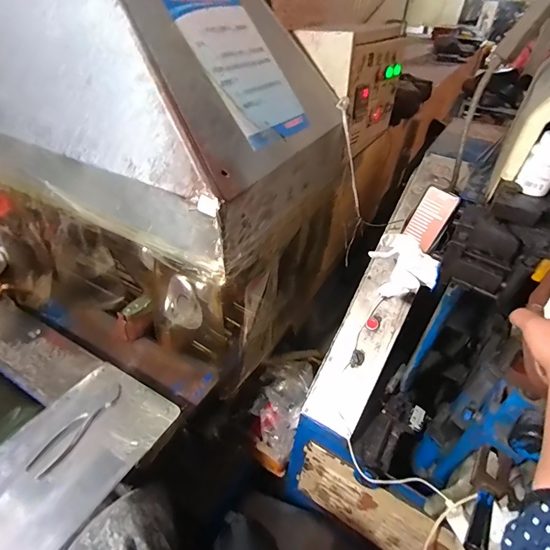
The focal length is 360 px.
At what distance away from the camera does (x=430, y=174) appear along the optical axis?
3.019 feet

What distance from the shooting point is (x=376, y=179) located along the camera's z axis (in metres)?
1.38

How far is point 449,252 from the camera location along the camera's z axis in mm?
643

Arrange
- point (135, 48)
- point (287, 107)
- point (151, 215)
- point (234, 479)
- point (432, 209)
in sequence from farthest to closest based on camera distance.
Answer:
1. point (234, 479)
2. point (432, 209)
3. point (287, 107)
4. point (151, 215)
5. point (135, 48)

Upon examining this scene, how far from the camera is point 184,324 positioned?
928 mm

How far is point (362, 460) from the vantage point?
0.82m

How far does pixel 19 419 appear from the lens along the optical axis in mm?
712

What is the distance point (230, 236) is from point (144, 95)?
240 mm

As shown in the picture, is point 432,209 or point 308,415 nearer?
point 432,209

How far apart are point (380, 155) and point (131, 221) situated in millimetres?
933

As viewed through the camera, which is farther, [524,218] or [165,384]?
[165,384]

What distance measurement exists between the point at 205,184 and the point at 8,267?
0.84 metres

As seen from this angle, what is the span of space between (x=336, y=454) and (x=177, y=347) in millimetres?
464

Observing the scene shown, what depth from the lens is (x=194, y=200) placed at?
0.54 m

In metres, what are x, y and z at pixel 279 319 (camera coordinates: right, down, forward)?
(0.012, 0.123, 1.003)

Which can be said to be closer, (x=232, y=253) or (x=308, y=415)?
(x=232, y=253)

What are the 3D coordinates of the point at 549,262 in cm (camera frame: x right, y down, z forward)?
(41.5, -1.9, 54.3)

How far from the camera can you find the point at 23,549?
0.54 m

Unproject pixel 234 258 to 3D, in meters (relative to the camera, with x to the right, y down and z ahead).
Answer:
(-0.069, -0.028, 0.610)

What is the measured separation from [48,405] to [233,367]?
0.39 metres

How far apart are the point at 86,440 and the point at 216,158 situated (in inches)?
22.32

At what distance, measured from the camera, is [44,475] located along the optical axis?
620 mm

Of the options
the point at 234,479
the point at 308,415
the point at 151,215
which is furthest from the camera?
the point at 234,479
